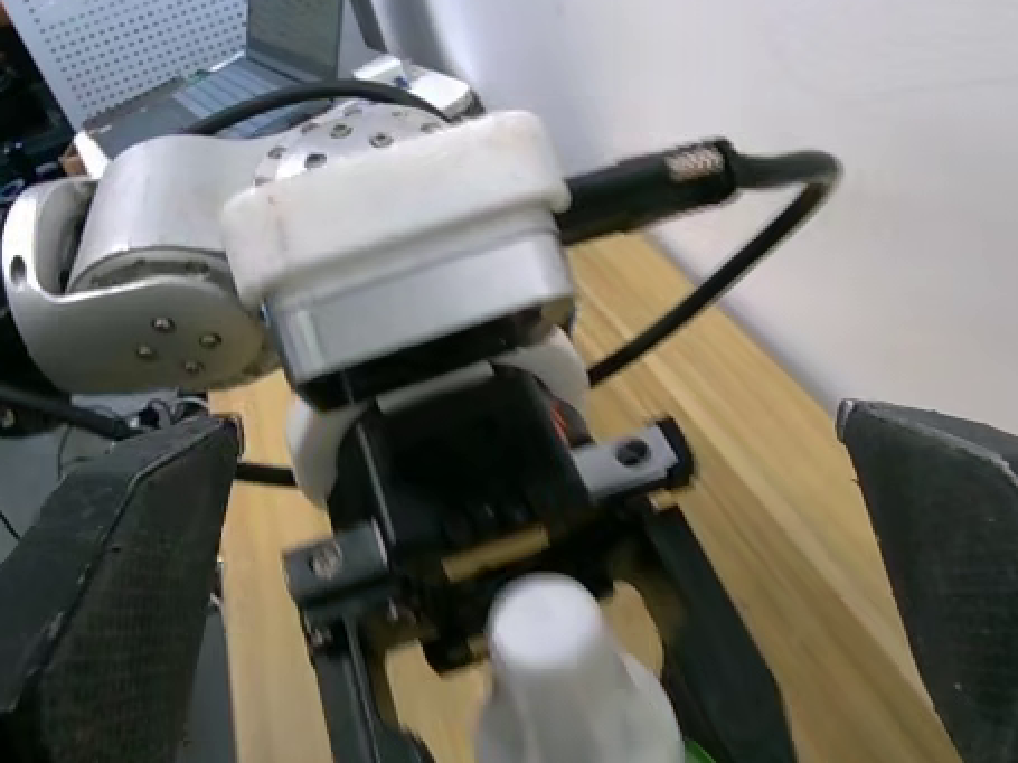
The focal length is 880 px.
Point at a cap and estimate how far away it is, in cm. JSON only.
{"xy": [569, 703], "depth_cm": 10.1}
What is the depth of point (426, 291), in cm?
11.6
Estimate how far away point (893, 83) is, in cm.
28.9
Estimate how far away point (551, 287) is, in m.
0.12
